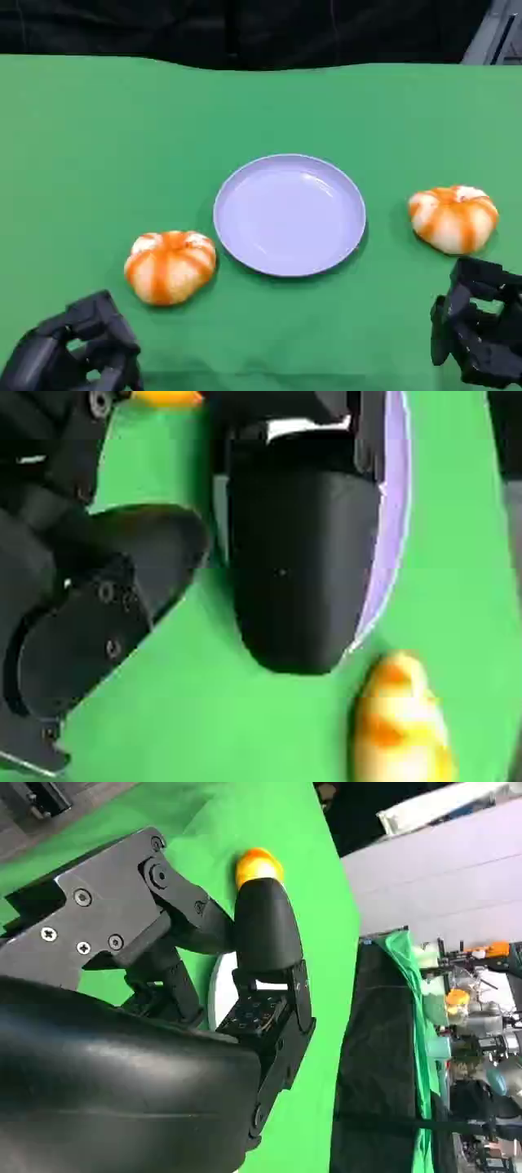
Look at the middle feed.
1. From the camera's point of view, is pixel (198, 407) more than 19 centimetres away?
yes
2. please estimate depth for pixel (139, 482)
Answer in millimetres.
316 millimetres
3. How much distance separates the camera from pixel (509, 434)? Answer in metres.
1.139 metres
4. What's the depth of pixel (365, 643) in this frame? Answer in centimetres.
52.4 centimetres
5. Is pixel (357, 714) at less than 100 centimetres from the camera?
yes
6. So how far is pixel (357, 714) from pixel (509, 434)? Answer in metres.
0.761 metres
